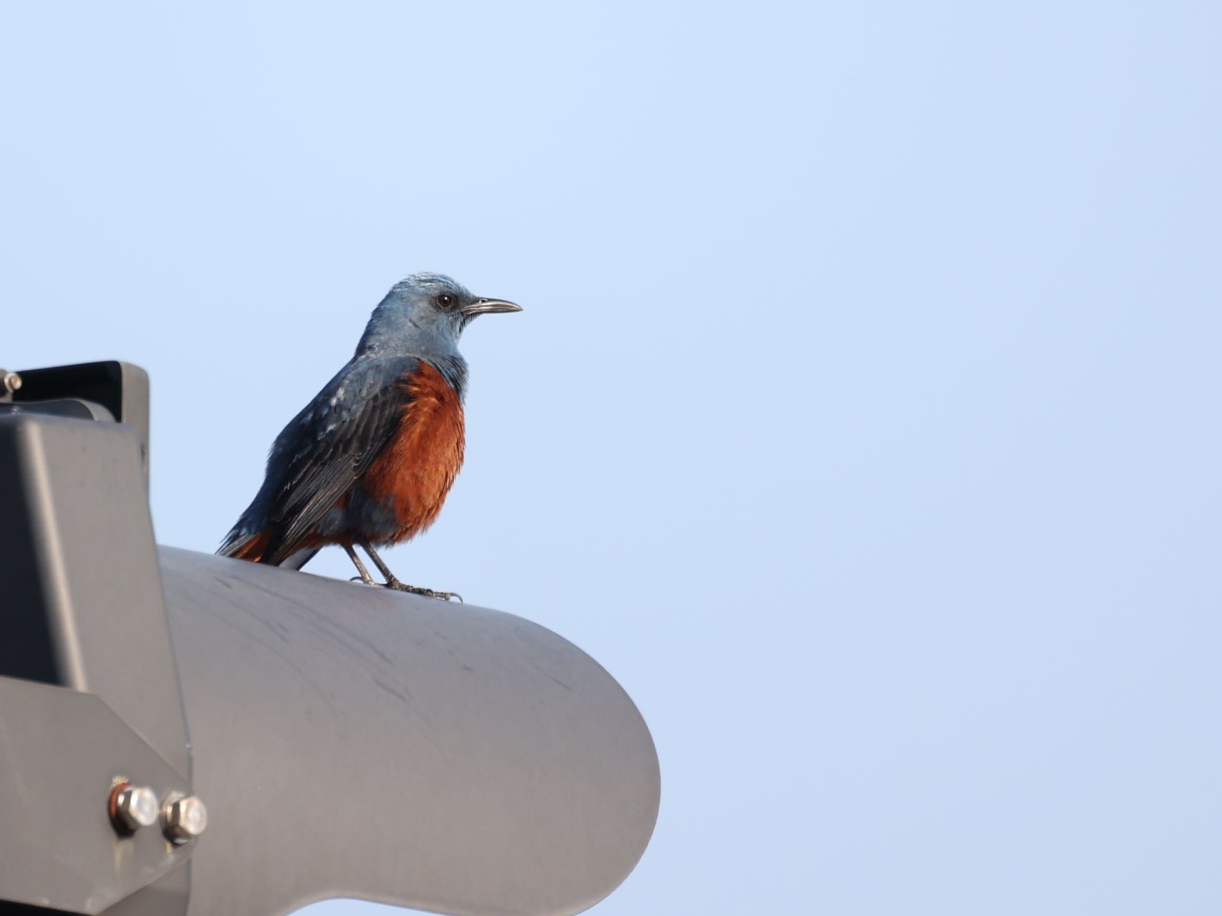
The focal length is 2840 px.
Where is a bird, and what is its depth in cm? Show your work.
Position in the image: (373, 440)
Edge pixels: (294, 568), (463, 288)
Apparent span = sqrt((463 - 294)^2 + (568 - 288)^2) = 327 px
Real span: about 16.0 cm
Distance = focal length * real span / apparent span = 2840 * 16.0 / 327 = 139.0 cm
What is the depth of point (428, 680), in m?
0.731
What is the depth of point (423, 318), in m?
1.528
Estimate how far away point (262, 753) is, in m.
0.690
